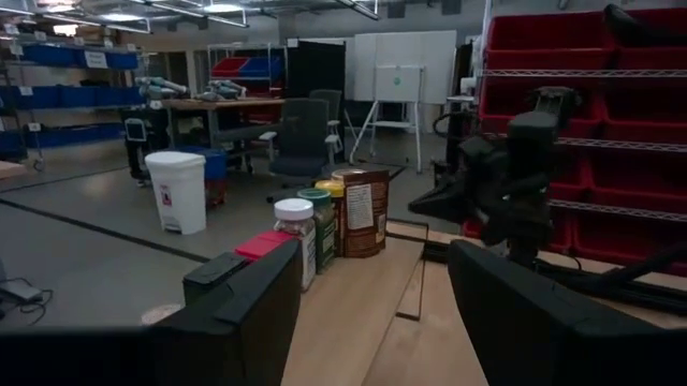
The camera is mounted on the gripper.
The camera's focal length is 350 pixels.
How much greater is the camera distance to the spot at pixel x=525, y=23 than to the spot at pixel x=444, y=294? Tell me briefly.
Something like 1.14 m.
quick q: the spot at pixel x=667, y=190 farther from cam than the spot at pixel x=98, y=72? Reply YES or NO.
NO
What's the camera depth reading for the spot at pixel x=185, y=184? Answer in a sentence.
That's 2.68 m.
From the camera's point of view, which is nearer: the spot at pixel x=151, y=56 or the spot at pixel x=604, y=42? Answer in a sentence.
It's the spot at pixel x=604, y=42.
